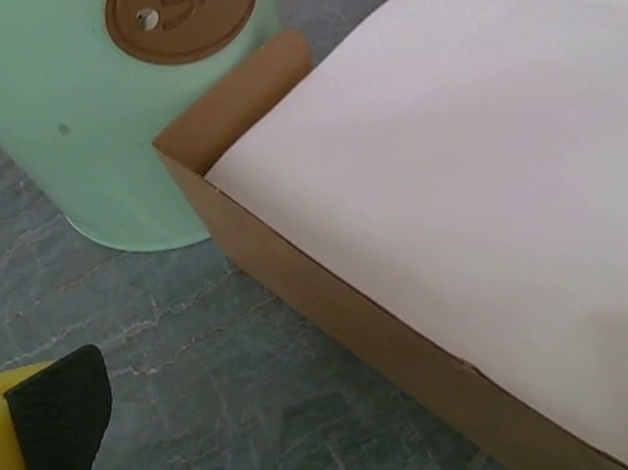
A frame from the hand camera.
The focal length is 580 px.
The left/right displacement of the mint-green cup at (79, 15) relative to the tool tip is 7cm to the left.
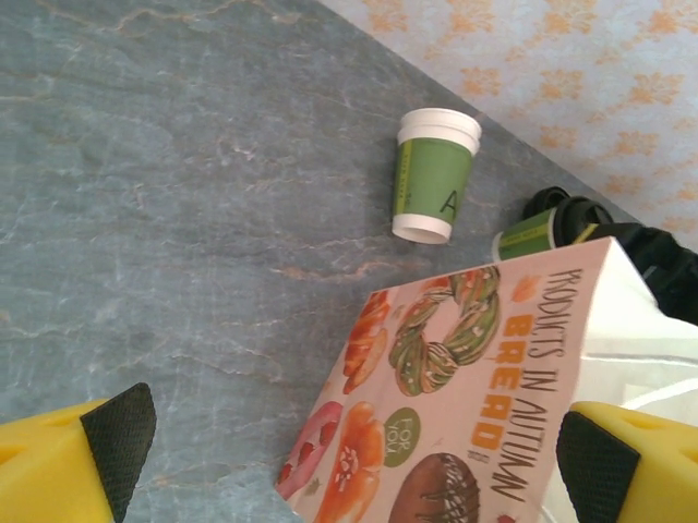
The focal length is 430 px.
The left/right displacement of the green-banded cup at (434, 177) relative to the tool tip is 9cm to the right.
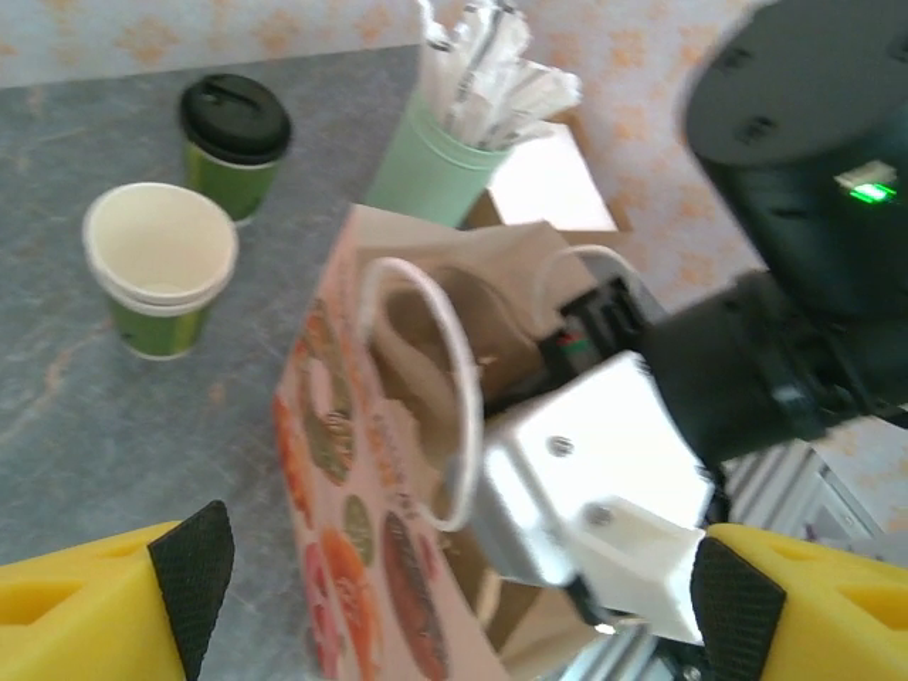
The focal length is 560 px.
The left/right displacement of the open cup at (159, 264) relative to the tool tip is 23cm to the left.
